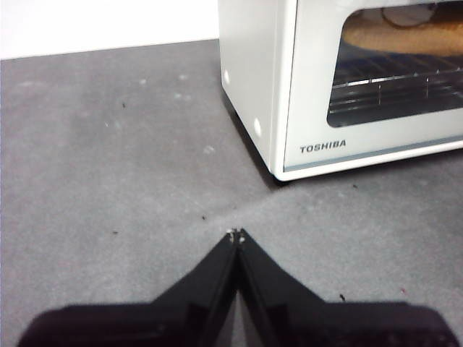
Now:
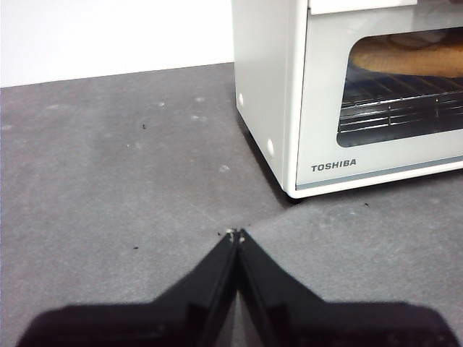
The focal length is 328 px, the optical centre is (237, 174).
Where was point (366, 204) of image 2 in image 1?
[354, 186]
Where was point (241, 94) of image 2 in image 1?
[226, 72]
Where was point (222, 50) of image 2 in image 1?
[206, 25]
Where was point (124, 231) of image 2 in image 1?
[102, 215]
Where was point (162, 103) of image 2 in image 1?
[143, 81]
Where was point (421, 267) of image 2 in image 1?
[409, 249]
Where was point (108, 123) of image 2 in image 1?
[86, 101]
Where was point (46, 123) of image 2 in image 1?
[19, 101]
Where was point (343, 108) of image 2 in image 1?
[334, 87]
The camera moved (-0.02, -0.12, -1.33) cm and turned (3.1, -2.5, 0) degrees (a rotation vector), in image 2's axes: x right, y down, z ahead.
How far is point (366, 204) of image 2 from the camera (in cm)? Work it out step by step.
Same point in image 1: (354, 186)
Lens distortion: small
Without the rotation = (354, 186) rotated by (-3.1, 2.5, 0) degrees = (371, 204)
Disparity in x = 371 - 366 = 5 px, too small to triangulate
Depth ≈ 31.7 cm
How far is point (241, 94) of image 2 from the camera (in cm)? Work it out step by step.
Same point in image 1: (226, 72)
Lens distortion: small
Without the rotation = (226, 72) rotated by (-3.1, 2.5, 0) degrees = (240, 91)
Disparity in y = 91 - 94 = -3 px, too small to triangulate
Depth ≈ 40.9 cm
